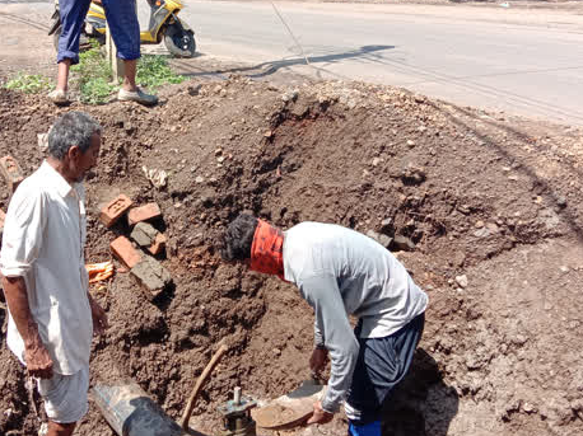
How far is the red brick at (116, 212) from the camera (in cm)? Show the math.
Edge pixels: (101, 222), (128, 196)
Real size ≈ 25.9 cm
Size in pixels = √((128 - 101)² + (222 - 196)²) = 37 px
Focal length ≈ 660 px
Distance from the camera = focal length · real size / size in pixels = 660 · 25.9 / 37 = 462.0 cm
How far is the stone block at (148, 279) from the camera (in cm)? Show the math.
Edge pixels: (138, 261), (166, 292)
Real size ≈ 27.1 cm
Size in pixels = √((166 - 138)² + (292 - 261)²) = 42 px
Distance from the camera = focal length · real size / size in pixels = 660 · 27.1 / 42 = 425.9 cm
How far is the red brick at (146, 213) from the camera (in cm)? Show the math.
Edge pixels: (126, 217), (161, 210)
Real size ≈ 24.5 cm
Size in pixels = √((161 - 126)² + (217 - 210)²) = 36 px
Distance from the camera = focal length · real size / size in pixels = 660 · 24.5 / 36 = 449.2 cm
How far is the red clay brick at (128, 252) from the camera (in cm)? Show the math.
Edge pixels: (113, 239), (137, 263)
Real size ≈ 23.1 cm
Size in pixels = √((137 - 113)² + (263 - 239)²) = 34 px
Distance from the camera = focal length · real size / size in pixels = 660 · 23.1 / 34 = 448.4 cm
